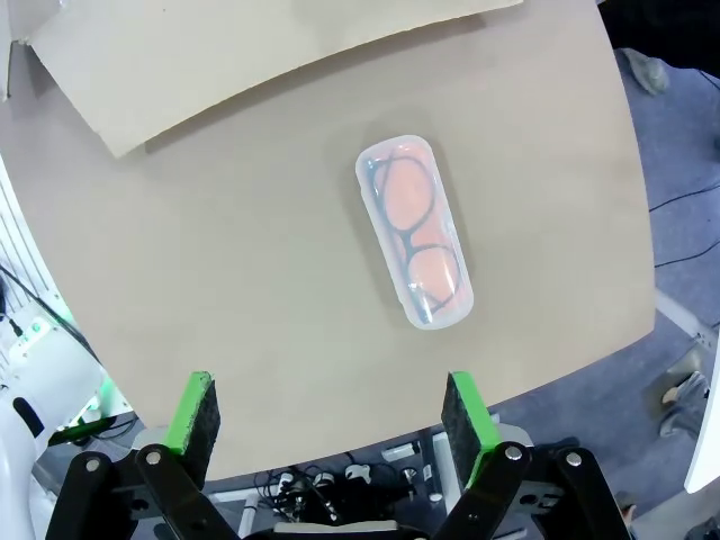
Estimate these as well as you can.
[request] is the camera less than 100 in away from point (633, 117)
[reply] yes
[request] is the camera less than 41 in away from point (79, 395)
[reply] yes
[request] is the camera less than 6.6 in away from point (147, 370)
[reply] no
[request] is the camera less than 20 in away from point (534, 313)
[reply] yes
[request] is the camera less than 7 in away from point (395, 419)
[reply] no
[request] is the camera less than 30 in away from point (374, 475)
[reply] no
